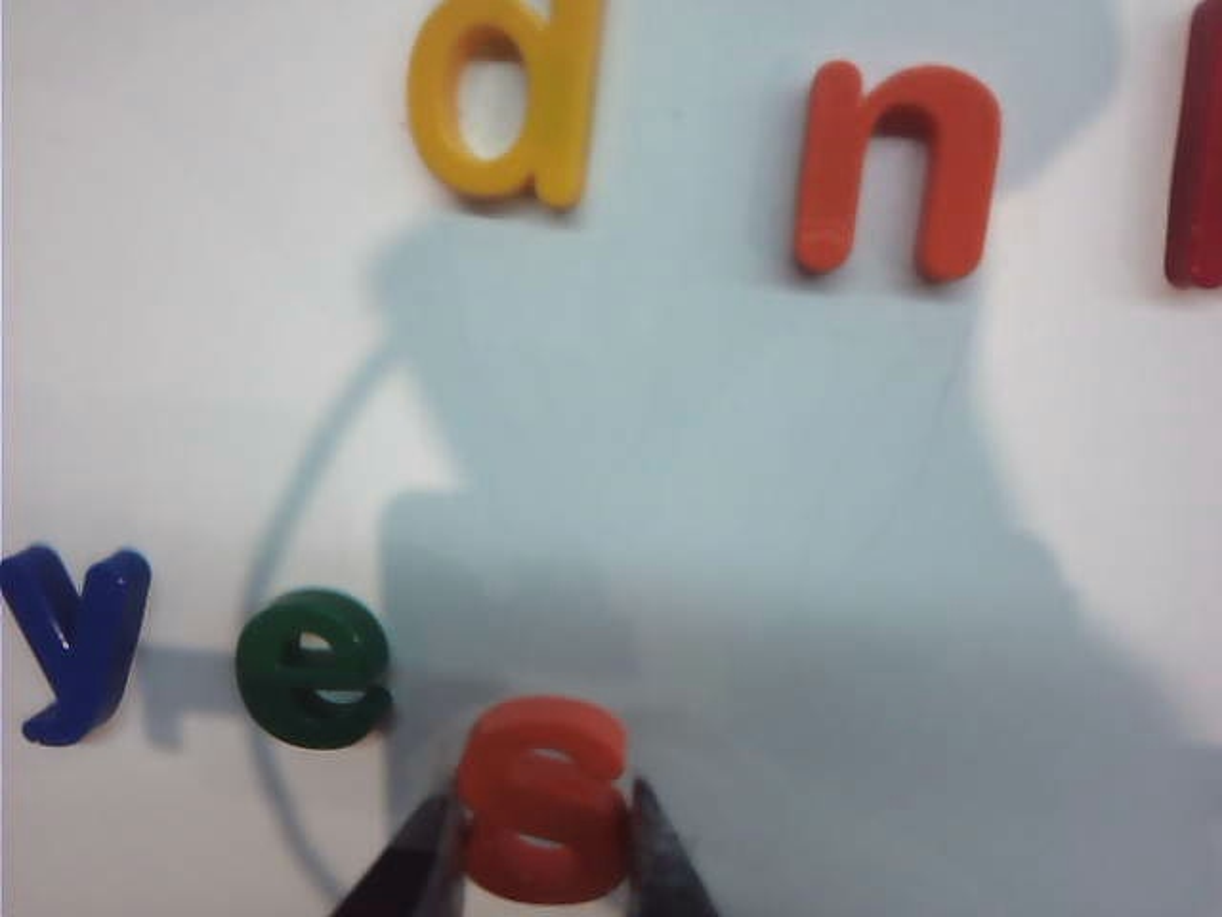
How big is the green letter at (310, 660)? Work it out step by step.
Actual size ≈ 2.5 cm
Edges: (306, 590), (317, 748)
Size in pixels = √((317 − 306)² + (748 − 590)²) = 158 px
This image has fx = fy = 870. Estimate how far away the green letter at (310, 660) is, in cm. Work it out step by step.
Distance from the camera = focal length × actual size / size in pixels = 870 × 2.5 / 158 = 13.8 cm
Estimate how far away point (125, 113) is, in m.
0.12
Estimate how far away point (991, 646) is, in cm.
11.8
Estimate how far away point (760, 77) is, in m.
0.11
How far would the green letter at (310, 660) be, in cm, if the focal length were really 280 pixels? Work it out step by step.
Distance from the camera = focal length × actual size / size in pixels = 280 × 2.5 / 158 = 4.4 cm
